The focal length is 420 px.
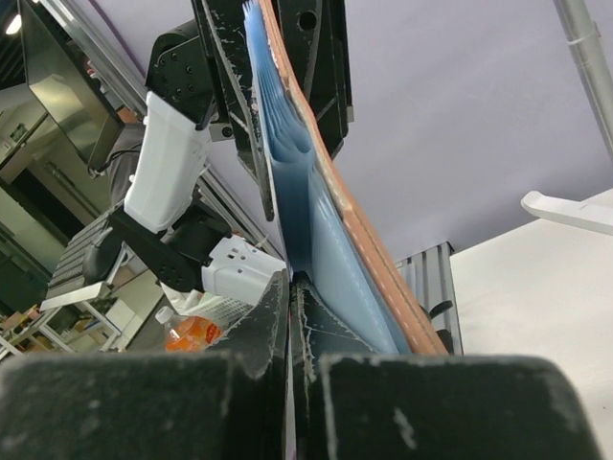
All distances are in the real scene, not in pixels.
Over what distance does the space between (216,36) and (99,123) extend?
0.514m

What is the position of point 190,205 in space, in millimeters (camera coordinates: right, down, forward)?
(-140, -29, 495)

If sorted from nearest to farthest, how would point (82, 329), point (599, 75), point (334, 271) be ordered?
point (334, 271) < point (599, 75) < point (82, 329)

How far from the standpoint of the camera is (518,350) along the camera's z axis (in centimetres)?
48.4

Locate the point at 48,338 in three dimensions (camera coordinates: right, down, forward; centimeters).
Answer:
(-258.2, 108.8, 403.7)

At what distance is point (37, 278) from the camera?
463.4cm

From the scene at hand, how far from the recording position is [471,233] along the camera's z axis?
0.723 meters

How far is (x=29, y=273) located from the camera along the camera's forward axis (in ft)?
15.089

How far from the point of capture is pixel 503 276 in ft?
1.939

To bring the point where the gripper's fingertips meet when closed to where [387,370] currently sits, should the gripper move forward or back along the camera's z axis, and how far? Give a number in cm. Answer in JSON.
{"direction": "back", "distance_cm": 11.5}

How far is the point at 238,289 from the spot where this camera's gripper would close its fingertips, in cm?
32.7

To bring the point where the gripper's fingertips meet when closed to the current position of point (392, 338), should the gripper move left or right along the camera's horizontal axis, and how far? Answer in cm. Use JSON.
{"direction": "right", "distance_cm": 2.4}

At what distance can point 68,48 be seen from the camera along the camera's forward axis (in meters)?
0.537

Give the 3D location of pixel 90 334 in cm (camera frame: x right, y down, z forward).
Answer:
(-233.2, 113.3, 438.0)

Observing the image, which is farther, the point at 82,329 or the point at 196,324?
the point at 82,329

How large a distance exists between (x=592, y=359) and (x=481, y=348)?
12.0 centimetres

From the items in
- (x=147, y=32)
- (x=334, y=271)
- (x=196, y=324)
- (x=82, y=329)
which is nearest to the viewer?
(x=334, y=271)

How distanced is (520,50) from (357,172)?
28.5 cm

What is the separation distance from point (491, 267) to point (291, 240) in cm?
56.7

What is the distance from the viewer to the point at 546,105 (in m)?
0.591

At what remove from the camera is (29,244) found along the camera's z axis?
4677 millimetres

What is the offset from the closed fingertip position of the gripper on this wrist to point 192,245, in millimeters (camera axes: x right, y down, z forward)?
(-123, 1, 318)

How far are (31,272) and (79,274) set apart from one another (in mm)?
4853

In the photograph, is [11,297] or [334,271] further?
[11,297]

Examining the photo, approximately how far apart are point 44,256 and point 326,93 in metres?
5.510

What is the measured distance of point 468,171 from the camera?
0.664 metres

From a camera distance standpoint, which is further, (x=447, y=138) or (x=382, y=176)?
(x=382, y=176)
